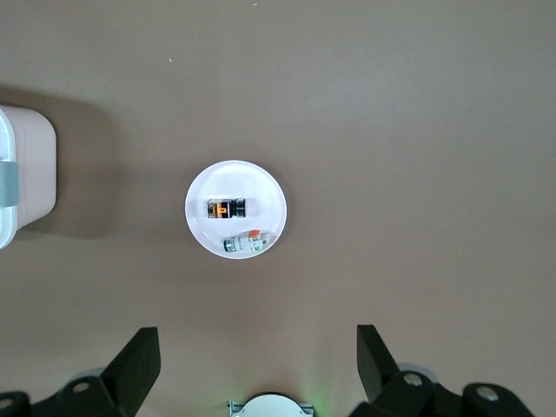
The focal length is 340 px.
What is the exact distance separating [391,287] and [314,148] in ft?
1.02

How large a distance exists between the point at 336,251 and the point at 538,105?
42.6 centimetres

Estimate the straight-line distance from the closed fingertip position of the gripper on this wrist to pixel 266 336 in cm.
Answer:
56.5

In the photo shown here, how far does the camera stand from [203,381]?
0.72m

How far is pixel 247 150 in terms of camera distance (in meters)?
0.60

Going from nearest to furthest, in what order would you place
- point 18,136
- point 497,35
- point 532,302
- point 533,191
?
point 18,136, point 497,35, point 533,191, point 532,302

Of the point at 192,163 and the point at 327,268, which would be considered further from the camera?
the point at 327,268

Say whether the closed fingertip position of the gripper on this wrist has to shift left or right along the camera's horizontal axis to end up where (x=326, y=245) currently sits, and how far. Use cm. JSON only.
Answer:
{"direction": "right", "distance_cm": 9.8}

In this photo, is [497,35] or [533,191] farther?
[533,191]

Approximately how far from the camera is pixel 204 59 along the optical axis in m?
0.56

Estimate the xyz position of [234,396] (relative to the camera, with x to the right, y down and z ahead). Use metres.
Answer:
(-0.101, 0.409, 0.732)

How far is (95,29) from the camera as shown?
21.91 inches

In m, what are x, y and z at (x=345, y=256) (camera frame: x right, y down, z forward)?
(0.125, 0.090, 0.644)

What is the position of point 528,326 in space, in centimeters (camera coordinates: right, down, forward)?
(49.9, 23.4, 66.9)

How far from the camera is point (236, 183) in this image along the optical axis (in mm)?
607

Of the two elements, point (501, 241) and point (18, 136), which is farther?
point (501, 241)

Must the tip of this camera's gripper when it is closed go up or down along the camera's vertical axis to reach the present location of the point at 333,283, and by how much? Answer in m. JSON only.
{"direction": "down", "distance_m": 0.085}

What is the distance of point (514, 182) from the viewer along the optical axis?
1.967ft

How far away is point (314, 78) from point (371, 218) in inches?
10.59

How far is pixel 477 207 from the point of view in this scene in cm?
61.3

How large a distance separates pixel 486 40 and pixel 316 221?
412 mm

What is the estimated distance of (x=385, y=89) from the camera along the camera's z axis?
0.57m

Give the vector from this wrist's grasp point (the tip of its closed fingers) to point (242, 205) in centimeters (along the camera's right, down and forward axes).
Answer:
(-5.5, -6.8, 42.9)

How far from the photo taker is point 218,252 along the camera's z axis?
0.63m

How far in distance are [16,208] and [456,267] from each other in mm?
753

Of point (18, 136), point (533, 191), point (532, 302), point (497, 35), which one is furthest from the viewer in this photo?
point (532, 302)

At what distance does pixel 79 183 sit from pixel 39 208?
80mm
